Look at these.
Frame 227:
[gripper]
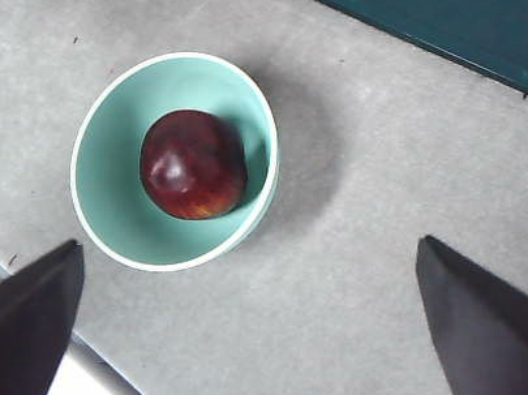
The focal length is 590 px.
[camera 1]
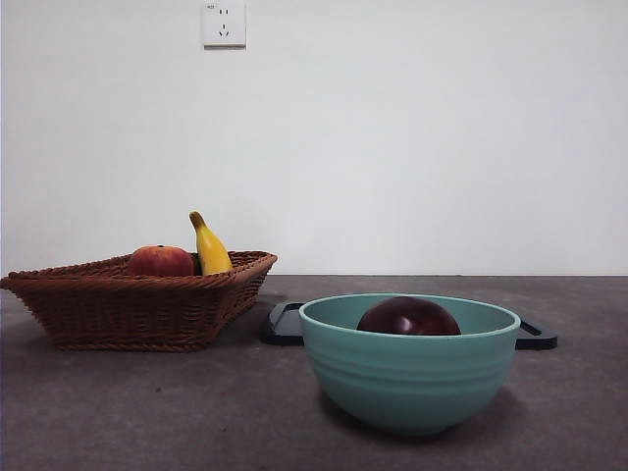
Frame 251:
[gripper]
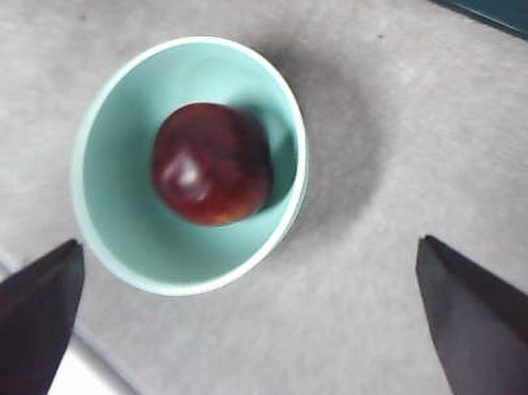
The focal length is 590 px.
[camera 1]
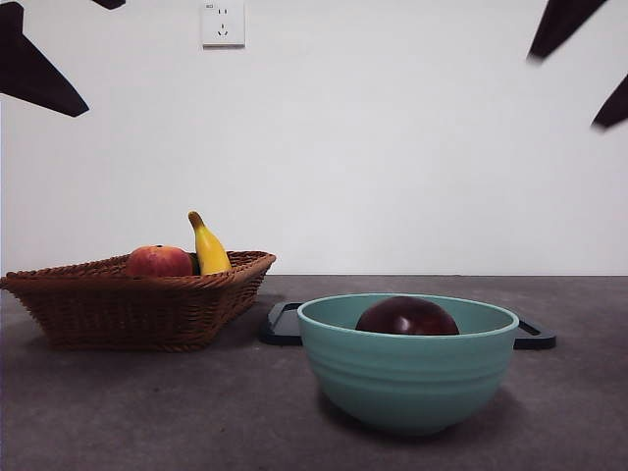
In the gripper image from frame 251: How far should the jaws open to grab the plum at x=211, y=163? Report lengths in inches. 2.3 inches
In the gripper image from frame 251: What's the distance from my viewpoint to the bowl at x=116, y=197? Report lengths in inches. 11.8 inches
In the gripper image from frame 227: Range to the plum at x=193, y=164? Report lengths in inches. 12.0 inches
